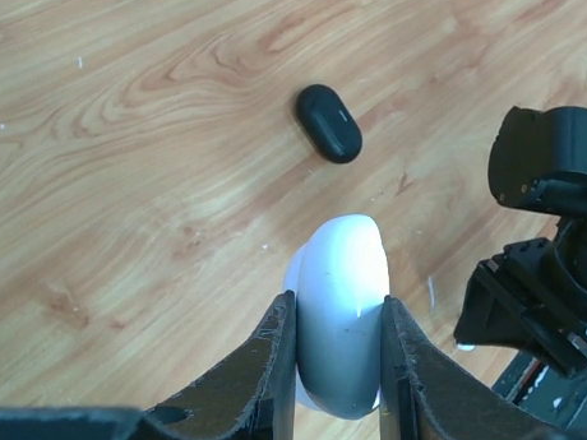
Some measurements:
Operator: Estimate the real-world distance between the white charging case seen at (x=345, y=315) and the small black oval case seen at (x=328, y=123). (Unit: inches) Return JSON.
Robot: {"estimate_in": 12.5}
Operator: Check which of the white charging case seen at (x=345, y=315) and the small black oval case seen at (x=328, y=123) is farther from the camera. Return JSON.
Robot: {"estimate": "small black oval case"}
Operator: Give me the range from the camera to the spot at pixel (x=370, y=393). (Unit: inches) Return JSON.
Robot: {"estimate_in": 5.1}
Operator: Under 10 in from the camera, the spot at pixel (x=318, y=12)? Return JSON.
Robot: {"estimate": false}
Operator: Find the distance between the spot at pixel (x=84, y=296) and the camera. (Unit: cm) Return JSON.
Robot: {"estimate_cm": 36.0}
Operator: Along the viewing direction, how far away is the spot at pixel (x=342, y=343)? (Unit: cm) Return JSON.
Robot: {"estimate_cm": 12.8}
